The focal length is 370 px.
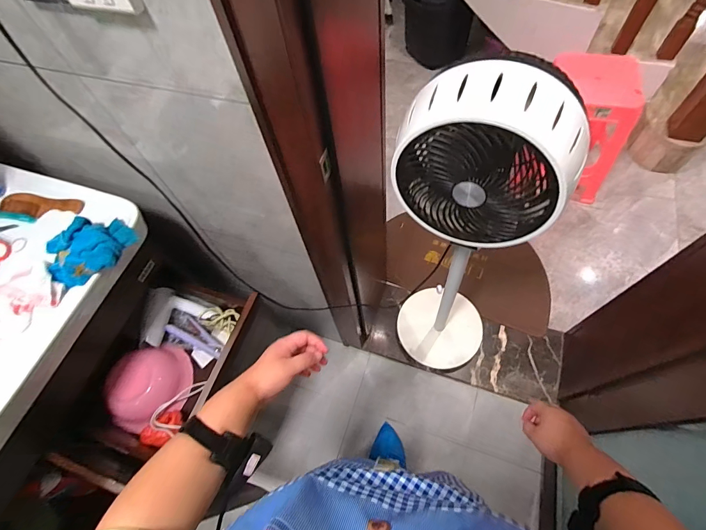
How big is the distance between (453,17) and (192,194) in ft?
5.941

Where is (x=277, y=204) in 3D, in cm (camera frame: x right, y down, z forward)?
(-13.4, -10.8, 65.2)

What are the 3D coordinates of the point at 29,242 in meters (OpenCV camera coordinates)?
(-0.636, -0.045, 0.717)

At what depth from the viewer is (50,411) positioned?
66.2cm

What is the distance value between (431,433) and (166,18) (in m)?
1.282

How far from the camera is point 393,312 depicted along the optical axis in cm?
139.9

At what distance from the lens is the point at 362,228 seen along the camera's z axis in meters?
0.945

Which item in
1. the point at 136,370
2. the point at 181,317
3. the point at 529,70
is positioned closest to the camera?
the point at 529,70

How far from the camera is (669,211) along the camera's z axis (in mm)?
1522

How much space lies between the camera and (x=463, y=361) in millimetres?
1295

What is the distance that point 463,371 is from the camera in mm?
1311

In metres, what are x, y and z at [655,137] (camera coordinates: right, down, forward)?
(1.297, -0.545, 1.567)

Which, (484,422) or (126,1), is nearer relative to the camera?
(126,1)

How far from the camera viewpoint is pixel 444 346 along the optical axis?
4.291 feet

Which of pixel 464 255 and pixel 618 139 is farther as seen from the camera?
pixel 618 139

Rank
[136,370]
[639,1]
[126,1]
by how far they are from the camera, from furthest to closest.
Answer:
[639,1] → [136,370] → [126,1]

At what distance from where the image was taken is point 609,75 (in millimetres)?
1246

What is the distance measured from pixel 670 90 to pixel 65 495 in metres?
2.629

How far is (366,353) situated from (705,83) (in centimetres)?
163.0

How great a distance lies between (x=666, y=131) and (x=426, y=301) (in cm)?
125.5

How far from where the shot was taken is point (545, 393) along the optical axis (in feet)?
4.096

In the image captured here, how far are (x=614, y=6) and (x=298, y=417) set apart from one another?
2.369m
